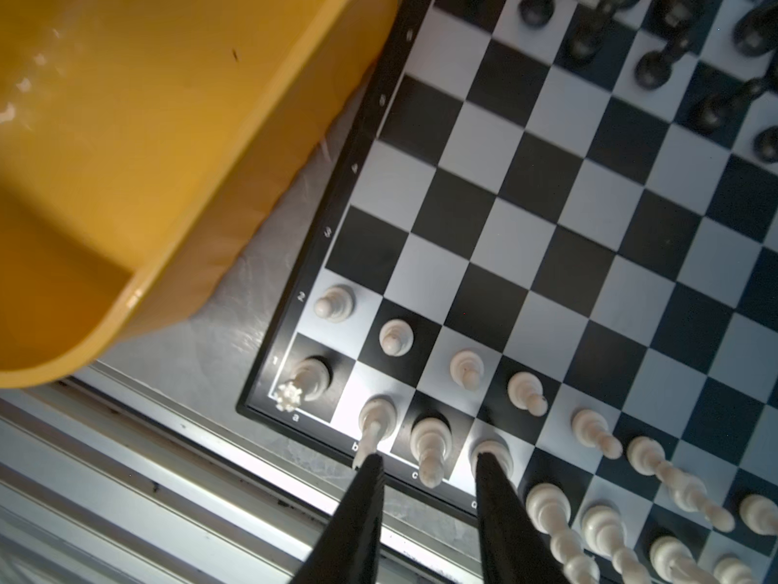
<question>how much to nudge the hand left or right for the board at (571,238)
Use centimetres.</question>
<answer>Right by 7.1 cm.</answer>
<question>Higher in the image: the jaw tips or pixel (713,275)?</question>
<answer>Pixel (713,275).</answer>
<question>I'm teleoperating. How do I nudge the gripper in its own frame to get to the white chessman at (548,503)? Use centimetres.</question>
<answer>Right by 5.6 cm; down by 6.5 cm; forward by 2.9 cm.</answer>
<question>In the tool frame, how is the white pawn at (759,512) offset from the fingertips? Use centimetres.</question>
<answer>Right by 15.7 cm; down by 7.2 cm; forward by 2.9 cm.</answer>
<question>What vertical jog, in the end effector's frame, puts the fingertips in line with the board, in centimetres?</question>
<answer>Up by 3.4 cm.</answer>
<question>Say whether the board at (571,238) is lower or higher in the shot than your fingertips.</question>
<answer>Higher.</answer>
